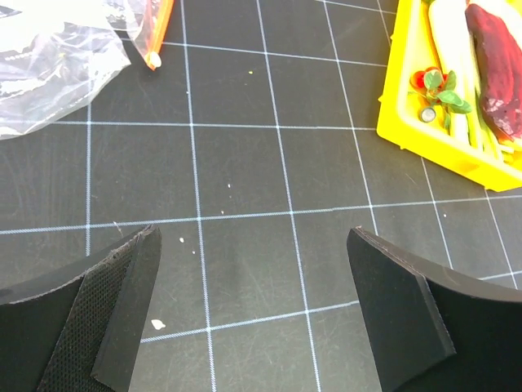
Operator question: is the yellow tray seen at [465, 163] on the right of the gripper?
Yep.
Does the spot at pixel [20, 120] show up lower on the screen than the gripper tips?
Nope.
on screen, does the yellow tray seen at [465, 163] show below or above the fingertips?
In the photo, the yellow tray seen at [465, 163] is above the fingertips.
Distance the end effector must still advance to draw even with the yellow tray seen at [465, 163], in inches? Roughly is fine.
About 9 in, forward only.
